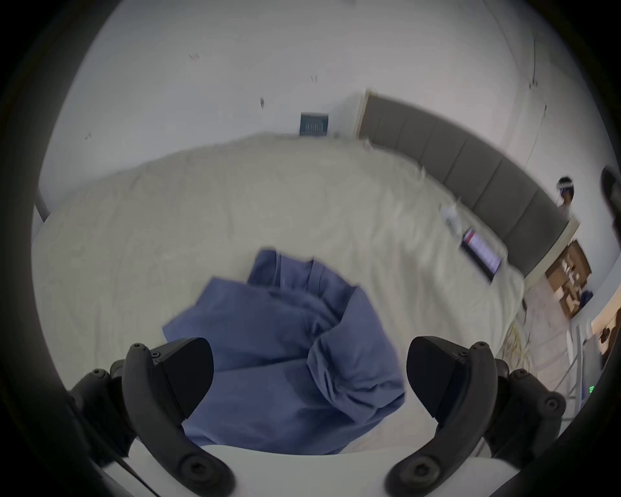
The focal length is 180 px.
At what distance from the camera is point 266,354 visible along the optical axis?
19.4cm

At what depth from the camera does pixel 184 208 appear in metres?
0.346

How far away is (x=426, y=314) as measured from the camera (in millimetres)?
274

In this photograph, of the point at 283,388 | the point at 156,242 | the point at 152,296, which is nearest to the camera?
the point at 283,388

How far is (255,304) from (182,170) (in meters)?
0.537

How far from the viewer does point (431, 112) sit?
0.520 meters

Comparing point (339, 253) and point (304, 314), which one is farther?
point (339, 253)

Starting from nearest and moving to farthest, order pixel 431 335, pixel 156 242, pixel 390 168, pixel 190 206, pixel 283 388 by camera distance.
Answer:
pixel 283 388 < pixel 431 335 < pixel 156 242 < pixel 190 206 < pixel 390 168

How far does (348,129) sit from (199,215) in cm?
111.6

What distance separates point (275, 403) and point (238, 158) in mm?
646

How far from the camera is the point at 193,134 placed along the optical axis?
0.672 m

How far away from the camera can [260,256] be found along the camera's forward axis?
28.0 cm

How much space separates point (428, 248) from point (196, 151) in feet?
2.859

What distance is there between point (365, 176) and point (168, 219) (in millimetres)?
553

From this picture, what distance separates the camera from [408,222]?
0.424m

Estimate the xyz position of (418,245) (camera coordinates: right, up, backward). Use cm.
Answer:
(24.9, 0.8, -37.8)

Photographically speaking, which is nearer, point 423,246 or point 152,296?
point 152,296

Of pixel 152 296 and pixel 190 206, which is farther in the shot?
pixel 190 206

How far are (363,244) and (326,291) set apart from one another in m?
0.145

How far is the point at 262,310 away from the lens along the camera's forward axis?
0.223 meters

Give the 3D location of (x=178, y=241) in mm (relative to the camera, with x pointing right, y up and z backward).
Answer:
(-250, 14, -287)

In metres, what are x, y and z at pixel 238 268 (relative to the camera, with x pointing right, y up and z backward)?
(-0.117, -0.030, -0.278)

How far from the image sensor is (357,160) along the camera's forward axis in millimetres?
623
